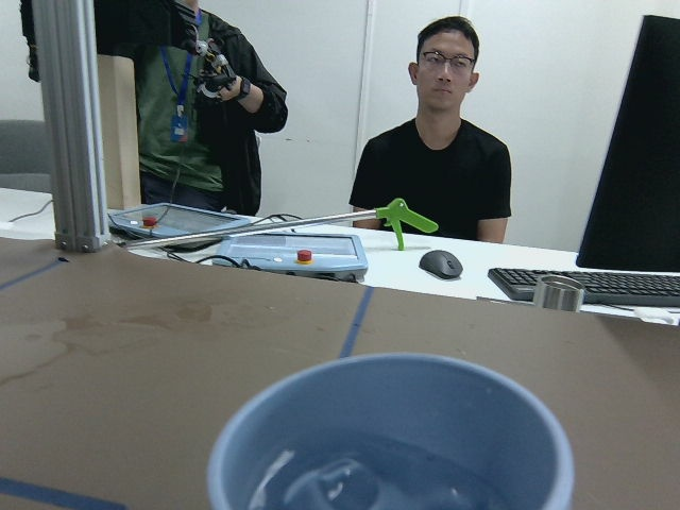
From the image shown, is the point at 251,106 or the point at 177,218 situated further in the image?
the point at 251,106

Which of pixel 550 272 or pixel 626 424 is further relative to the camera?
pixel 550 272

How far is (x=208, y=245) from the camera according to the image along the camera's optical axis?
3.453ft

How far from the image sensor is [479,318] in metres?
0.563

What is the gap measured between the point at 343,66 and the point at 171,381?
223.4cm

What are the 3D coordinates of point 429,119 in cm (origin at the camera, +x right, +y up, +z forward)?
(25.7, 38.9, 142.8)

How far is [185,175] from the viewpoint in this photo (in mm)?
1638

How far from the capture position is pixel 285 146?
8.268 feet

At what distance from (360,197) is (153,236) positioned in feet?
2.274

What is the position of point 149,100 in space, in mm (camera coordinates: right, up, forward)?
(-640, 510, 1636)

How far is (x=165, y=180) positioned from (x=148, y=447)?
1.427 meters

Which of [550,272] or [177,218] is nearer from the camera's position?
[550,272]

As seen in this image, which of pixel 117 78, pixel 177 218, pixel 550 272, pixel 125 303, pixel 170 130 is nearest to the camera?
pixel 125 303

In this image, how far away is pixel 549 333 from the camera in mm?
539

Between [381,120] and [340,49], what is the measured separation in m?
0.389

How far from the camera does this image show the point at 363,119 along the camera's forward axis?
2.437 metres

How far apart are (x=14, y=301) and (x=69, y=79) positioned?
0.278 metres

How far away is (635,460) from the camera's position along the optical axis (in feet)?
1.137

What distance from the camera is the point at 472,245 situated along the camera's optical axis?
1245 mm

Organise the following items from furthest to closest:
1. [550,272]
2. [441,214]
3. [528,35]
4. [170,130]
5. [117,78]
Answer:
[528,35] > [170,130] > [441,214] > [117,78] > [550,272]

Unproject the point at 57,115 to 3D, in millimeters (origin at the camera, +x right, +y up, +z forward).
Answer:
(-355, 173, 614)

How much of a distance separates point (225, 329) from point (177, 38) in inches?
39.21

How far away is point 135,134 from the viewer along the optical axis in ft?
4.466
